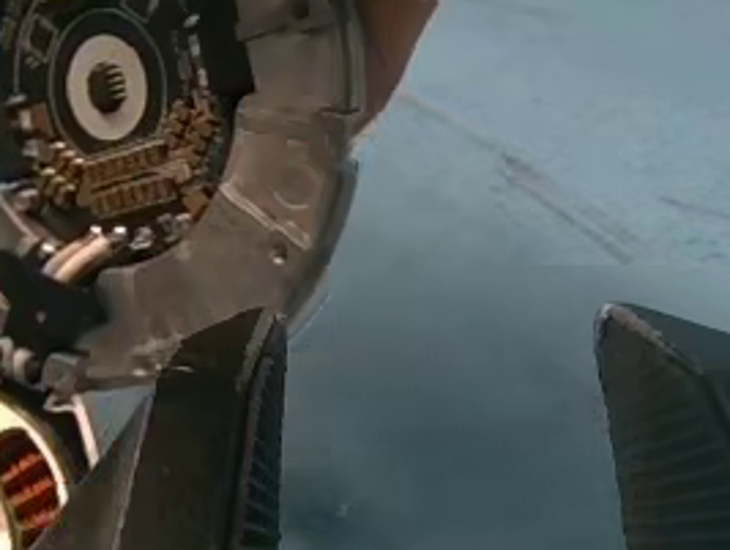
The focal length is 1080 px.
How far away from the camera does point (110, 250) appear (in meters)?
0.158

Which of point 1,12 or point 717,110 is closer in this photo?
point 1,12

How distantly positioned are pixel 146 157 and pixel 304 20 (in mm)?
34

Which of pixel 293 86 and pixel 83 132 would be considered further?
pixel 83 132

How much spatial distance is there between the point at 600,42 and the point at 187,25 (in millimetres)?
170

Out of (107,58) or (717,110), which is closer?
(107,58)

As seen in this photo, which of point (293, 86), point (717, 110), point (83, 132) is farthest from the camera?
point (717, 110)

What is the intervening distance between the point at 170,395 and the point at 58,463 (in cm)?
9.4

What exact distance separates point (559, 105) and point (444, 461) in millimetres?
113

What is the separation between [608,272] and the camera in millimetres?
225

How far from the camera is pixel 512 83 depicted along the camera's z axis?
27.8cm

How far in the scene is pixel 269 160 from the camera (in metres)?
0.131

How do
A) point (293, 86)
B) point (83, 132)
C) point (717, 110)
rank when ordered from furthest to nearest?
point (717, 110)
point (83, 132)
point (293, 86)

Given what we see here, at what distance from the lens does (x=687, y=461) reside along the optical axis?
3.18 inches

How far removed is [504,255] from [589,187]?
0.029 m

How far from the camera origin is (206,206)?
0.448ft

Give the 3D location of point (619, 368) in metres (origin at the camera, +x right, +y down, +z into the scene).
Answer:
(0.023, 0.008, 0.099)

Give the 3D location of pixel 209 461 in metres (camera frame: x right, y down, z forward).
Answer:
(-0.011, 0.013, 0.073)

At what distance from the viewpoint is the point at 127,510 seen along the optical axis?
70 mm

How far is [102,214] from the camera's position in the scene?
16.0cm

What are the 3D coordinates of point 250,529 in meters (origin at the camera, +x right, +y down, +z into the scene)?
(-0.008, 0.016, 0.071)

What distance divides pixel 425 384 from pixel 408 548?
3.6 cm

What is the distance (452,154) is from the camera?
0.850 ft
